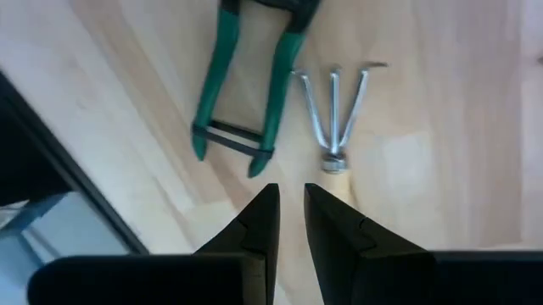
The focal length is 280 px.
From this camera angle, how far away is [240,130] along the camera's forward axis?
0.550ft

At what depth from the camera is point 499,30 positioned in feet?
0.412

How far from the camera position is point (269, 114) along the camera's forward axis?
14.9cm

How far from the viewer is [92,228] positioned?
0.755 feet

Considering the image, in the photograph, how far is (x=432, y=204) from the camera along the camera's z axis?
174 mm

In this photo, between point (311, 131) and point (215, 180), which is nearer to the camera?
point (311, 131)

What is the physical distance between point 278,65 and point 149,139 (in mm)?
100

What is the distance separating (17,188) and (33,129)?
0.216ft

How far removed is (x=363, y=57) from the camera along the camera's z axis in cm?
13.9

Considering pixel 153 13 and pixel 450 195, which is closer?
pixel 153 13

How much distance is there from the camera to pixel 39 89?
17.5cm

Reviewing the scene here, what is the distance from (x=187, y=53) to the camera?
15.0 centimetres

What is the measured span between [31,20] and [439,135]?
9.37 inches

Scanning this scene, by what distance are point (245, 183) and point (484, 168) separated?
0.472ft

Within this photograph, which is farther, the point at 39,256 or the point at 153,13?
the point at 39,256

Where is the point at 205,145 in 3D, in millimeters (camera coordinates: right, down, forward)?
(-39, -4, 169)

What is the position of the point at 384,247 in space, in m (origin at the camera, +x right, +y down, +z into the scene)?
(0.026, 0.021, 0.061)
